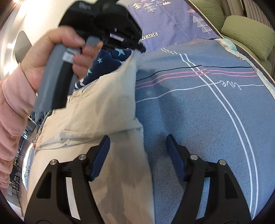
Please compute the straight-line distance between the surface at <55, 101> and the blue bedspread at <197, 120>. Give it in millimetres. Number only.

166

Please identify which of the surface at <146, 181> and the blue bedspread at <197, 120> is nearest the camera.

surface at <146, 181>

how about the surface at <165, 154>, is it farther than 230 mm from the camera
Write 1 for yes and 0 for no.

0

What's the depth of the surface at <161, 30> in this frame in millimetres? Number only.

578

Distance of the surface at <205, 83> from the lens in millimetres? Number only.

157

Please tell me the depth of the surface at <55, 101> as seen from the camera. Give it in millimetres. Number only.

85

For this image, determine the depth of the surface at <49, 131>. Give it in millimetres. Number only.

258

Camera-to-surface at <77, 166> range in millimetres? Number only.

62

